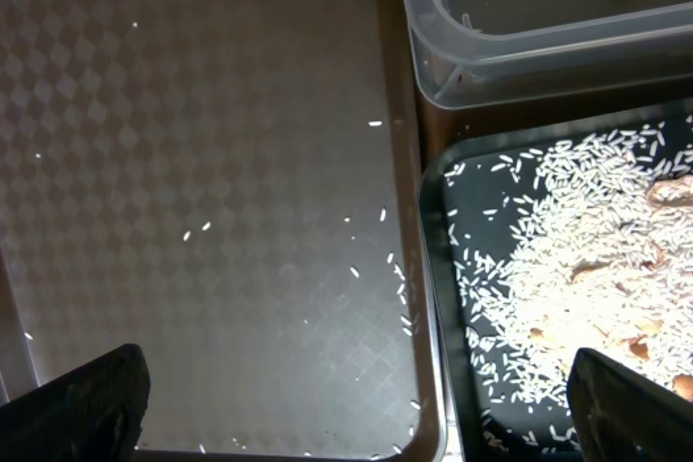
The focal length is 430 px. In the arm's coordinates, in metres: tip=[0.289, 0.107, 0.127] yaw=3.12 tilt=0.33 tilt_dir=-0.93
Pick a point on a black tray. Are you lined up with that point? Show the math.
Black tray: pixel (475, 190)
Going straight down, the gripper lands at: (407, 253)
Offset right in the picture: about 0.033 m
Offset up in the picture: about 0.035 m
Picture right, in the arm's axes = (cos(yaw), sin(yaw)) = (cos(3.12), sin(3.12)) = (-1.000, 0.022)
Picture up, in the arm's axes = (-sin(yaw), cos(yaw)) = (-0.022, -1.000)
Move = offset right * picture right + offset up * picture up = 0.033 * (-1.000, 0.022) + 0.035 * (-0.022, -1.000) = (-0.034, -0.034) m
Goal = tip + move = (0.289, 0.107) + (-0.034, -0.034) = (0.255, 0.073) m
Distance to move = sqrt((-0.034)^2 + (-0.034)^2) = 0.048 m
Lined up (within 0.02 m)? 0.048 >= 0.02, so no
